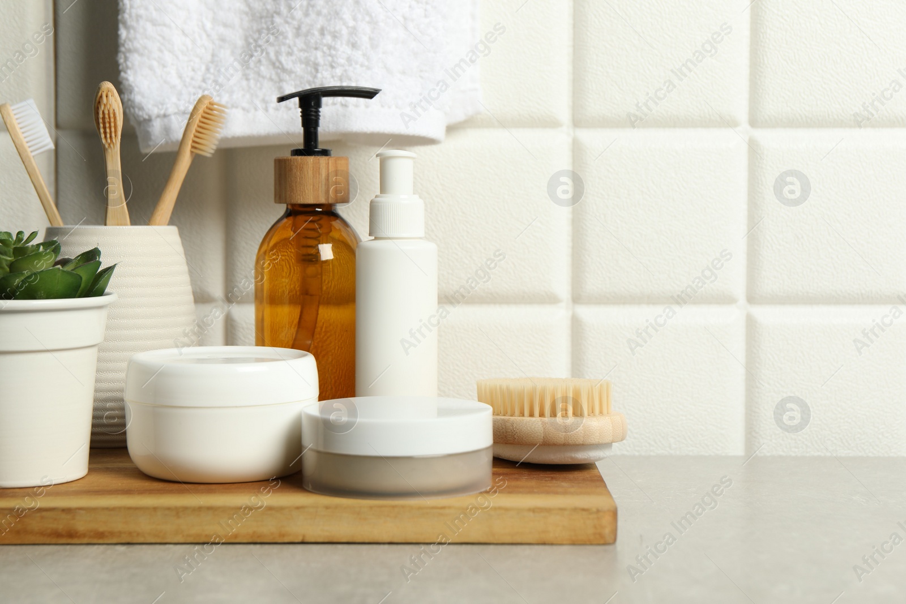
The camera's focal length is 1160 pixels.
I'd like the distance from the camera to the white cream jar @ (217, 411). (in meters) A rough figure will do.
Approx. 0.55 m
How far from the white cream jar @ (217, 411) is the amber glass bottle @ (312, 255)? (in meters) A rough figure will do.
Approx. 0.13 m
How far is the amber glass bottle @ (312, 255) from where the picture was taken? (in meters) A rough figure will do.
Approx. 0.64 m
The bamboo body brush @ (552, 419) and the surface at (488, 135): which of them is farther from the lens?
The surface at (488, 135)
Could you estimate how much farther the surface at (544, 363) is from the camera than the white pump bottle @ (397, 291)? (in meters) A rough figure will do.
Approx. 0.10 m
Does the gap between the lens and the white jar lid @ (220, 377) exceed 1 m?
No
Tell me how far into the scene the surface at (466, 299) sits, measured from the camera. (in meters) A rough figure will do.
Approx. 0.72 m
